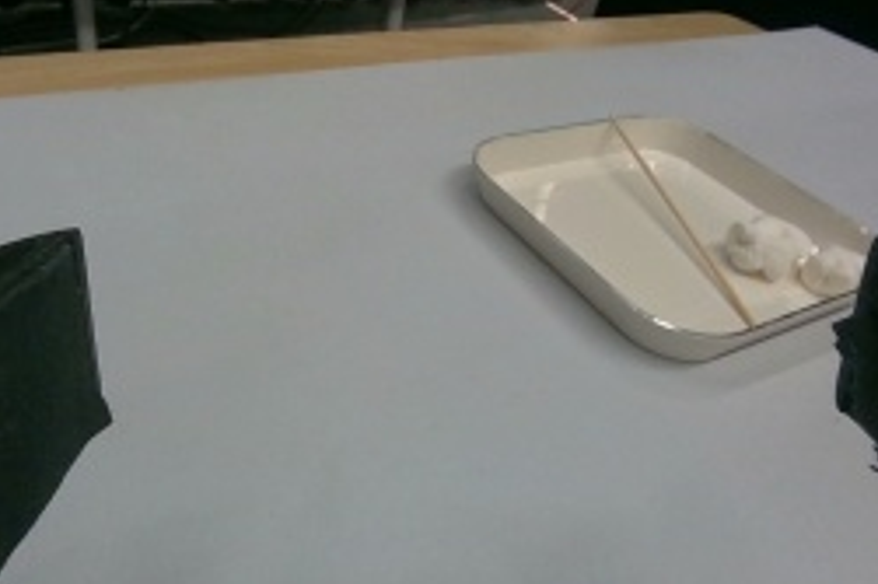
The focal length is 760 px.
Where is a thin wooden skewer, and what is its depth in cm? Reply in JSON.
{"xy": [725, 292], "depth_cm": 31.8}
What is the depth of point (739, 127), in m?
0.468
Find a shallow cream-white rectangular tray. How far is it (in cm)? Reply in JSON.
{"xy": [568, 187], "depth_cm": 37.4}
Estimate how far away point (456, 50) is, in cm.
56.2
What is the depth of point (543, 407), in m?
0.253
